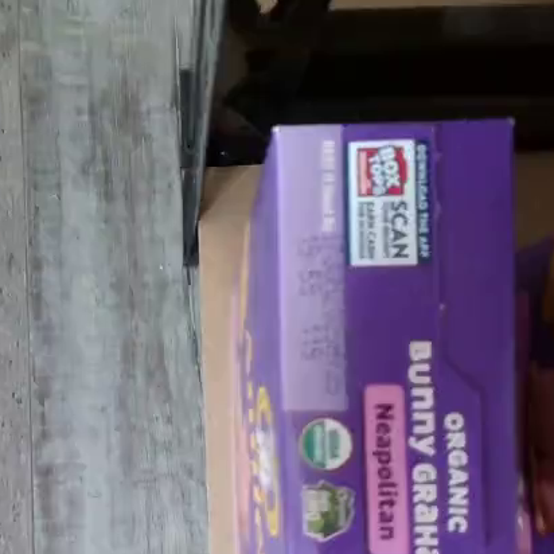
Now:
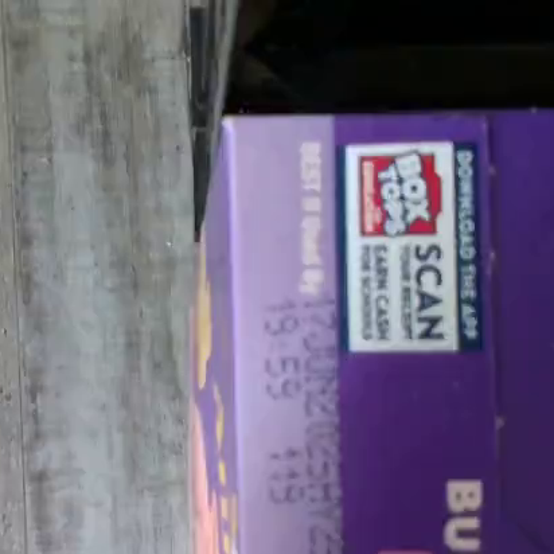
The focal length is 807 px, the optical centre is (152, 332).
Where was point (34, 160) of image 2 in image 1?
[45, 196]
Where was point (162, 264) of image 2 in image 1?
[155, 285]
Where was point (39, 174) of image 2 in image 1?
[49, 208]
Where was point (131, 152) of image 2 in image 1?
[128, 190]
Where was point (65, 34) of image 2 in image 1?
[73, 91]
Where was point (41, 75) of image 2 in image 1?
[51, 126]
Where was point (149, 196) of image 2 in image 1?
[144, 228]
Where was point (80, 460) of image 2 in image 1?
[82, 456]
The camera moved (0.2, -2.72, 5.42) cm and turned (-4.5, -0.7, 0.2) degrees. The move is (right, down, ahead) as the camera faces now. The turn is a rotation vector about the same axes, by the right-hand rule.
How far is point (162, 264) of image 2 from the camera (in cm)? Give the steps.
Same point in image 1: (155, 285)
Lens distortion: small
Corrected for the turn = (155, 285) rotated by (4.5, 0.7, -0.2) degrees = (165, 221)
Parallax in y = 221 - 264 = -43 px
Pixels from centre = 221 - 332 = -111 px
Depth = (focal length * move down - pixels from centre * move ahead) / parallax = (807 * (-2.72) - (-111) * 5.42) / (-43) = (-2195.04 - (-601.62)) / (-43) = -1593.42 / (-43) = 37.1 cm
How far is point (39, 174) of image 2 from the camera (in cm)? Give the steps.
Same point in image 1: (49, 208)
Lens distortion: small
Corrected for the turn = (49, 208) rotated by (4.5, 0.7, -0.2) degrees = (57, 143)
Parallax in y = 143 - 174 = -31 px
Pixels from centre = 143 - 332 = -189 px
Depth = (focal length * move down - pixels from centre * move ahead) / parallax = (807 * (-2.72) - (-189) * 5.42) / (-31) = (-2195.04 - (-1024.38)) / (-31) = -1170.66 / (-31) = 37.8 cm
